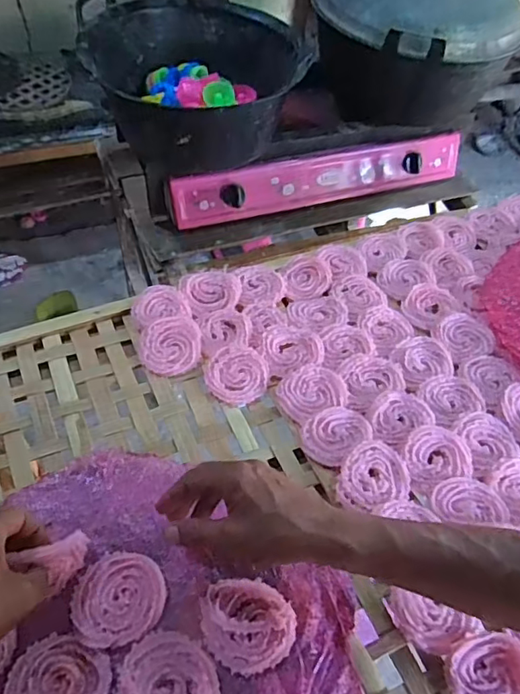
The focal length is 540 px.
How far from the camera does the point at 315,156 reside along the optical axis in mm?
1153

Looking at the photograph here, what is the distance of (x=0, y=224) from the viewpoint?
6.628 ft

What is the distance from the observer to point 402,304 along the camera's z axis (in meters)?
0.703

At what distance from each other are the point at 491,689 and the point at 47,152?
1.775 m

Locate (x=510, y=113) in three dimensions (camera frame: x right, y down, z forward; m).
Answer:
(1.132, -1.047, 2.464)

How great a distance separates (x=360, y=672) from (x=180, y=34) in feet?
3.620

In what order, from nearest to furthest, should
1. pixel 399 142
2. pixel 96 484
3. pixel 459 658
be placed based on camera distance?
pixel 459 658
pixel 96 484
pixel 399 142

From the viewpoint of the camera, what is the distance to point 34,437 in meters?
0.567

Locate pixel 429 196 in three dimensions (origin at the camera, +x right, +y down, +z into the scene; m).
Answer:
(0.397, -0.350, 1.271)

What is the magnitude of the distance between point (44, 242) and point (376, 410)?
1724mm

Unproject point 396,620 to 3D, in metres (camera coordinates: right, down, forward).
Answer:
(0.116, 0.233, 0.440)

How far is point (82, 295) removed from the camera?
1.898 meters

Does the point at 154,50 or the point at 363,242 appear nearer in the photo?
the point at 363,242

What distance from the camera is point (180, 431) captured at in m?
0.577

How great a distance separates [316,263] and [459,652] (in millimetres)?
491

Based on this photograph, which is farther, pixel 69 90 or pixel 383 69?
pixel 69 90

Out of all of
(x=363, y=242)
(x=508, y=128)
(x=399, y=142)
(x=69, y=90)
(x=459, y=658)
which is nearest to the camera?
(x=459, y=658)

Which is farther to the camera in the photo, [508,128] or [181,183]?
[508,128]

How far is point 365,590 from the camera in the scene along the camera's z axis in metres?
0.460

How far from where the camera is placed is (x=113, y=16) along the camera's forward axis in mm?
1042

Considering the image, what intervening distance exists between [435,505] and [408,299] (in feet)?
0.956

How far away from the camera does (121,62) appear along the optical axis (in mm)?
1075

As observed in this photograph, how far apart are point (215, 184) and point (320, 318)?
0.517 meters
